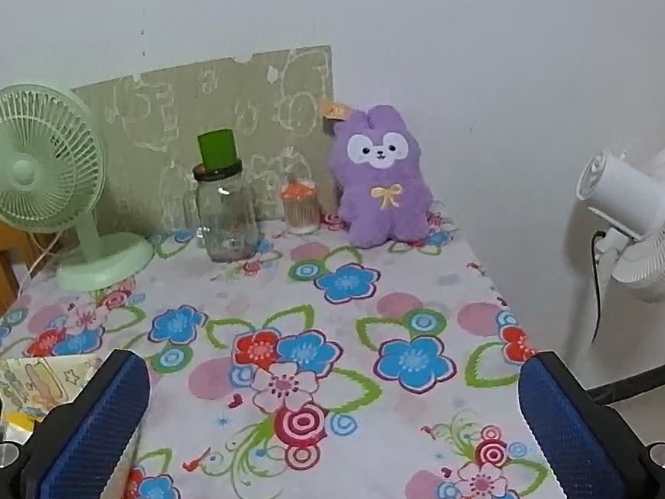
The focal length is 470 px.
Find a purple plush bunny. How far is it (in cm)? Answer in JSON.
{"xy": [376, 154], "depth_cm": 67.7}
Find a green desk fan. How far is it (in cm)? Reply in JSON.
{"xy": [33, 147], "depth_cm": 50.3}
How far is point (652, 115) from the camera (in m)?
0.77
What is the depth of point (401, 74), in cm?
72.6
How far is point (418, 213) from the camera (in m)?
0.67
